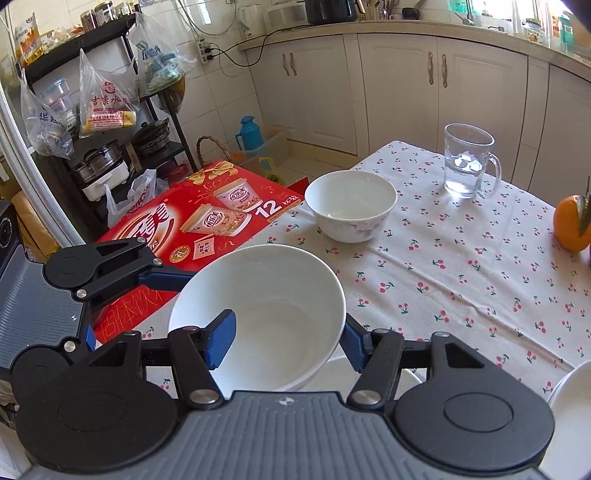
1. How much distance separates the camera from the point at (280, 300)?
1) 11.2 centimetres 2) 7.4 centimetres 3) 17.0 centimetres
3)
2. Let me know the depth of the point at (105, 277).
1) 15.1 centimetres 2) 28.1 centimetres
1)
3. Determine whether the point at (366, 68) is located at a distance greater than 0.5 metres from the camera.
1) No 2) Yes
2)
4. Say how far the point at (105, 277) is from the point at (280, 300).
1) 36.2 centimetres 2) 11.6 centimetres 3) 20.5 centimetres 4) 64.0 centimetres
2)
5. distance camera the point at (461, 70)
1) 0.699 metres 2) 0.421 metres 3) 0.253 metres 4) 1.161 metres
1)
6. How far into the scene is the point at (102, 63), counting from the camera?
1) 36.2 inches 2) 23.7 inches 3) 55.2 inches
1)
